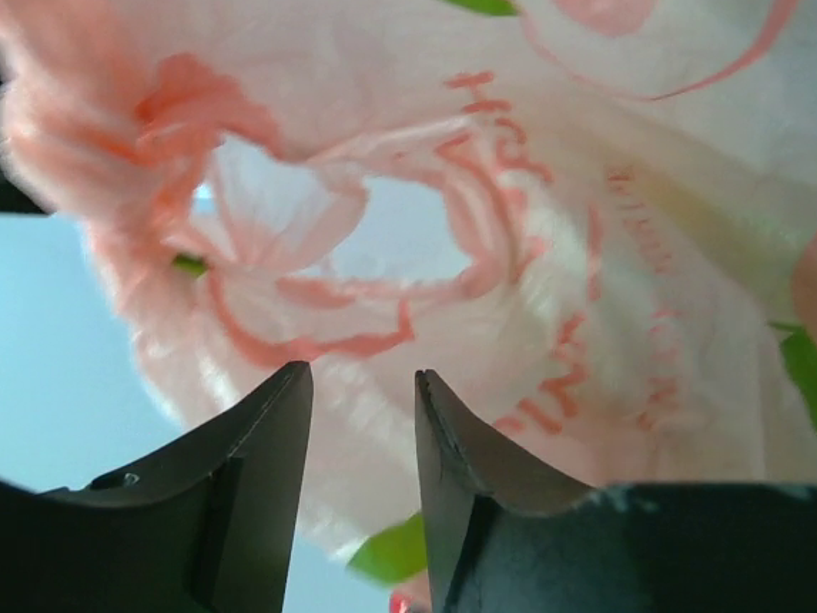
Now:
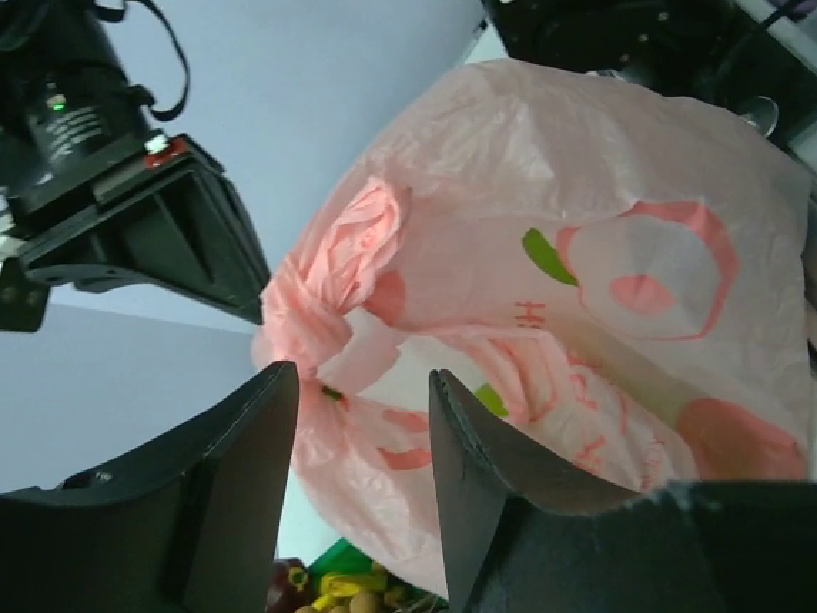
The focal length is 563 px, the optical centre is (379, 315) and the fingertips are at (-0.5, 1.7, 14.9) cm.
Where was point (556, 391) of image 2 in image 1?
[545, 226]
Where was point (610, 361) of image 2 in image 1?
[650, 162]
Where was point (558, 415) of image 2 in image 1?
[540, 270]
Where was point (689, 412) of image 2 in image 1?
out of view
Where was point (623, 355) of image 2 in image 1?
[663, 144]
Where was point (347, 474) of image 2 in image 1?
[195, 371]
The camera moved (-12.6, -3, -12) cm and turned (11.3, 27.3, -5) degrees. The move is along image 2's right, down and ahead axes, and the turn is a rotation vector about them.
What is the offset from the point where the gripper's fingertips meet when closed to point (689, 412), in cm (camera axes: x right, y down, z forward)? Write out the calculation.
Match in image 1: out of view, so can't triangulate
Depth ≈ 26.6 cm
Right of the camera ≈ 14.8 cm
Down from the camera ≈ 4.6 cm
Offset = (right, down, depth) - fingertips = (14.8, 4.6, 26.6) - (-0.5, 1.7, 14.9) = (15.3, 2.9, 11.7) cm
Is that point where the fingertips would close? no
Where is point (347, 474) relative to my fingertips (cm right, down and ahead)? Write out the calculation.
Match in image 1: (195, 371)
Lens distortion: small
Corrected for the turn = (195, 371) rotated by (-11.3, -27.3, 5) degrees = (-227, 494)
Parallax in x = -227 - 347 = -574 px
Pixels from centre = -227 - 379 = -606 px
Depth = (focal length · move right - pixels from centre · move ahead) / parallax = (563 · (-12.6) - (-606) · (-12)) / (-574) = (-7093.8 - 7272) / (-574) = -14365.8 / (-574) = 25.0 cm
Right of the camera = (x - centre x) · depth / focal length = (347 - 379) · 25.0 / 563 = -1.4 cm
Down from the camera = (y - centre y) · depth / focal length = (474 - 315) · 25.0 / 563 = 7.1 cm
Offset = (right, down, depth) - fingertips = (-1.4, 7.1, 25.0) - (-0.5, 1.7, 14.9) = (-0.9, 5.4, 10.1) cm
Is that point where the fingertips would close? no
